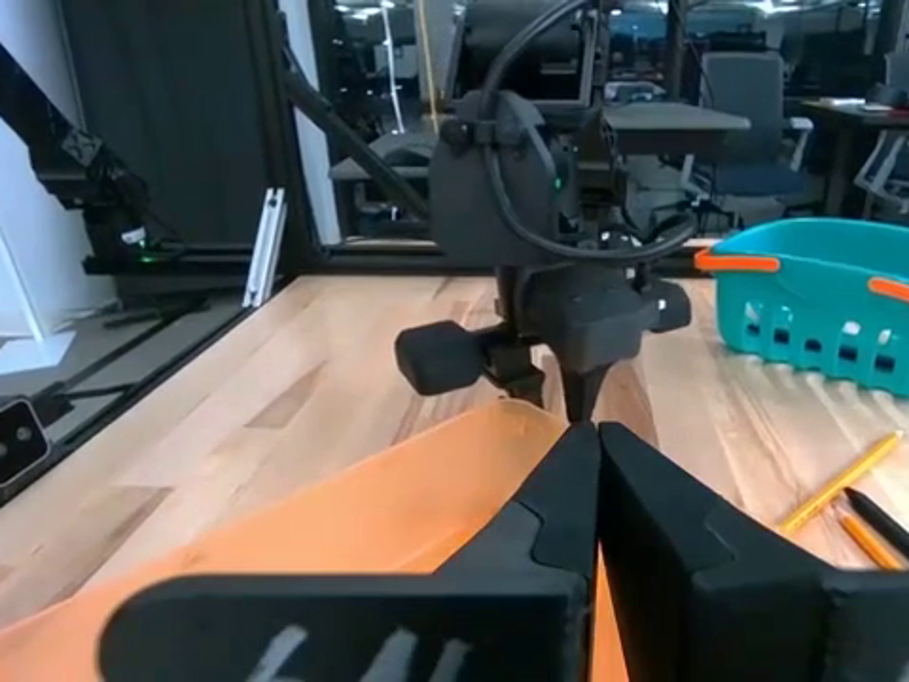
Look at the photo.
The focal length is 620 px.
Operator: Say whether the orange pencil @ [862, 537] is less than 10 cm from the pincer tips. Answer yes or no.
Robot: No.
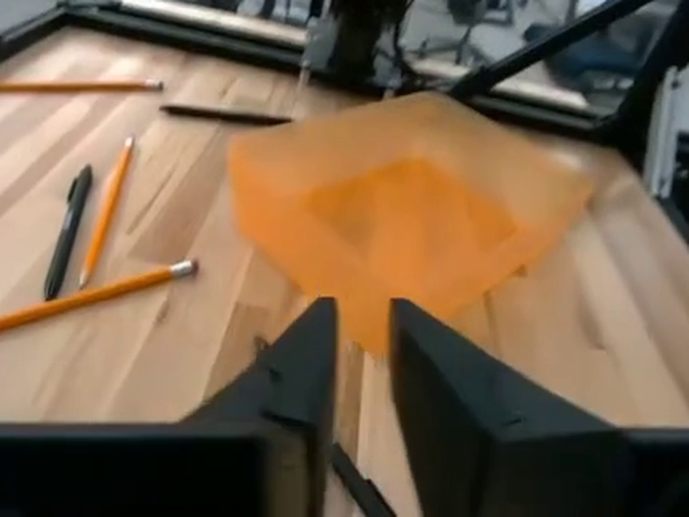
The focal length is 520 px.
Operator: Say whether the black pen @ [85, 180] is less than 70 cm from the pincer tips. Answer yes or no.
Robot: Yes.
